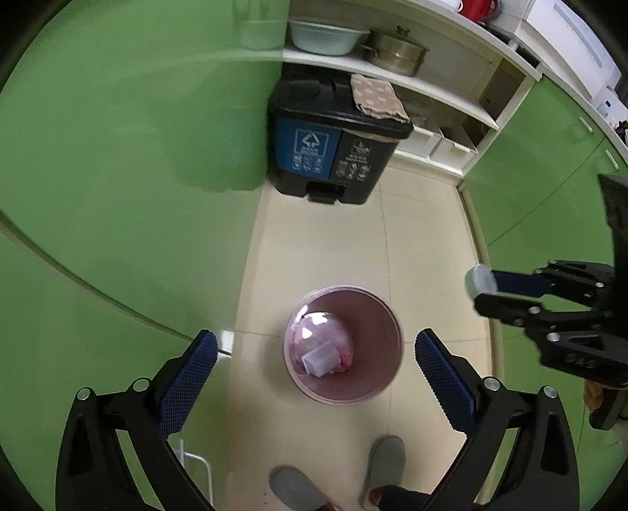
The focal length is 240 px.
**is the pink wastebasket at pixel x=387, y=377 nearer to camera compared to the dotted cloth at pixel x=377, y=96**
yes

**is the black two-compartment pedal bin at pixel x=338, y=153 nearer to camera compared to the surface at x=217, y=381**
no

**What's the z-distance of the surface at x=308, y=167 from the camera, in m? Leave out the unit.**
0.726

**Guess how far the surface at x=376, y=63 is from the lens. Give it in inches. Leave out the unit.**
25.5

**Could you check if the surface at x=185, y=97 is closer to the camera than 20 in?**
yes

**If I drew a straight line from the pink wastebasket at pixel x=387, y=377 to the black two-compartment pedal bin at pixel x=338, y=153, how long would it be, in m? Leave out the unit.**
0.599

